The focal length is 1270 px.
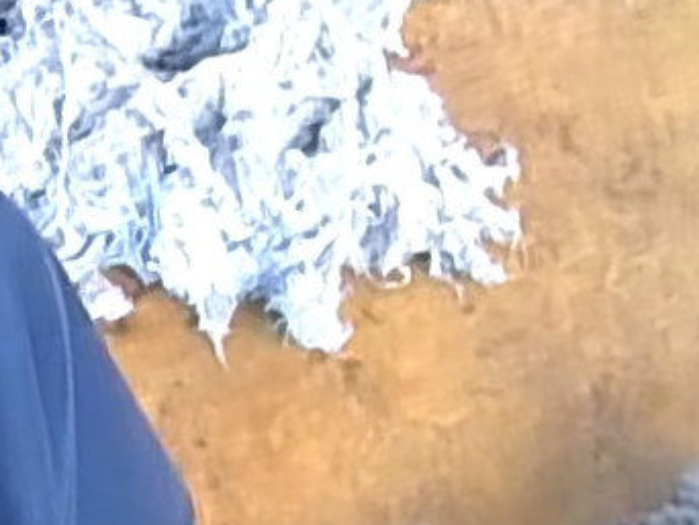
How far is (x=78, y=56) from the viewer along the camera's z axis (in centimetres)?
97.4

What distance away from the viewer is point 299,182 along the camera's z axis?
920 millimetres

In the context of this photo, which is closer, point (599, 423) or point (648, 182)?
point (599, 423)

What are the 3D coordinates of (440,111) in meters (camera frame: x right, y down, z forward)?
(0.075, -0.125, 1.056)

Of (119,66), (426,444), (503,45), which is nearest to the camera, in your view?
(426,444)

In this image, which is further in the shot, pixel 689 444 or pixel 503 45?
pixel 503 45

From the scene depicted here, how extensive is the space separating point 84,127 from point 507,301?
0.34 m

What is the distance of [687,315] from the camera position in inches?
38.38

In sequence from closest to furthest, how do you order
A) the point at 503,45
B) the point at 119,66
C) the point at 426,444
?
the point at 426,444 → the point at 119,66 → the point at 503,45

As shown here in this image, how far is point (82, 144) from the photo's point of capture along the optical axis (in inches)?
36.57

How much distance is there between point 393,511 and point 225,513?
0.366ft

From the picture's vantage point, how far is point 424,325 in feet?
3.15

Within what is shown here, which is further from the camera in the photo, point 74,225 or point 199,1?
point 199,1

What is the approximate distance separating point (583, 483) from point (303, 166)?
0.951 feet

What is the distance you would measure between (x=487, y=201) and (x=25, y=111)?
36.3 centimetres

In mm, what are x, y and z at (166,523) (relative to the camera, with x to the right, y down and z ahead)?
(-88, 125, 614)

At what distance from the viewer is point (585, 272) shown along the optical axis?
3.265 ft

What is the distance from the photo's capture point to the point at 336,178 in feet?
3.04

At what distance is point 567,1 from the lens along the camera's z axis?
46.02 inches

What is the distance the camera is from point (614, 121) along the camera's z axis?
1080 mm

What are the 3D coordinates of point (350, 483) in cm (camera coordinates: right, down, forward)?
(0.0, 14.8, 88.0)

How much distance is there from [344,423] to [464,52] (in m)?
0.39

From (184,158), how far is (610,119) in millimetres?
377
